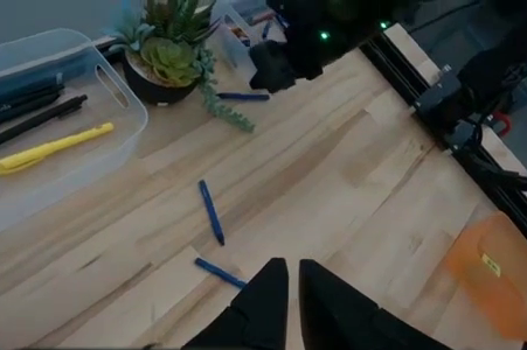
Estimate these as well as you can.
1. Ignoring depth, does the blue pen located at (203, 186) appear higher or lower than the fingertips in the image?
Higher.
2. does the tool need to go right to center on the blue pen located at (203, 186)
No.
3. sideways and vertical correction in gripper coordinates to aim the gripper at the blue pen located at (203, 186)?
0.085m to the left / 0.076m down.
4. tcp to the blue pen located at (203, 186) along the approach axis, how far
0.368m.
